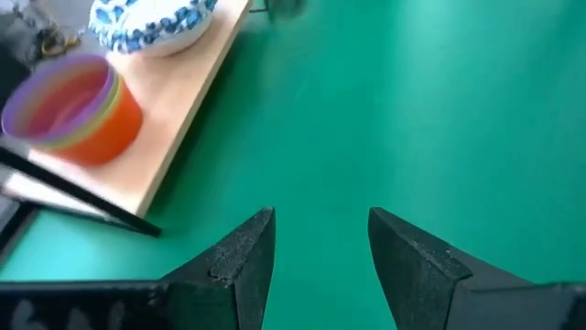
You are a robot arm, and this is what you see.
To center the patterned bowl seen at column 149, row 27 on the tool axis, the gripper moves 17.9 centimetres to the left and 9.2 centimetres up.
To center the purple bowl seen at column 76, row 65 on the tool axis, the gripper moves 25.1 centimetres to the left and 5.1 centimetres up.
The gripper's remaining advance to be level with the patterned bowl seen at column 149, row 27 is 27.6 centimetres.
